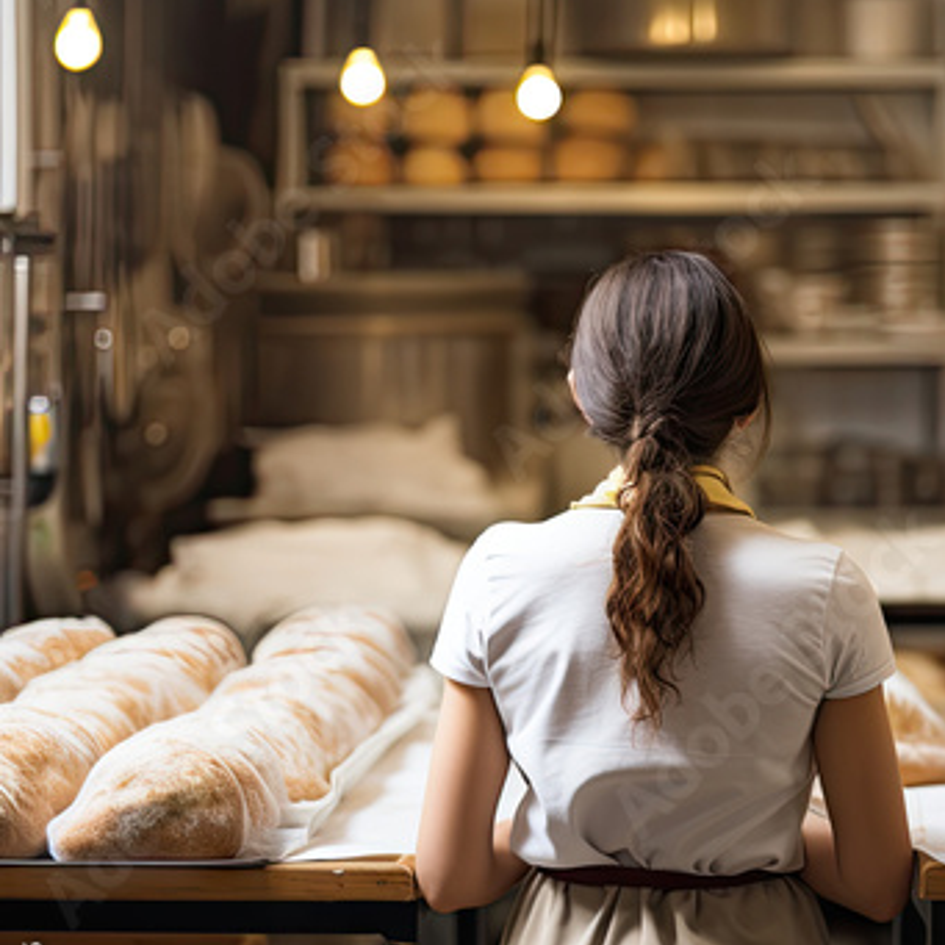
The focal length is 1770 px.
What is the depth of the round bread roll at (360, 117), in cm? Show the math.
Opposite edges: (324, 116), (396, 116)
True span ≈ 17.8 cm
Apparent span = 396 − 324 = 72 px
Depth = focal length × true span / apparent span = 1770 × 17.8 / 72 = 437.6 cm
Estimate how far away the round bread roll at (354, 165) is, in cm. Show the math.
Opposite edges: (324, 162), (393, 162)
True span ≈ 17.3 cm
Apparent span = 393 − 324 = 69 px
Depth = focal length × true span / apparent span = 1770 × 17.3 / 69 = 443.8 cm
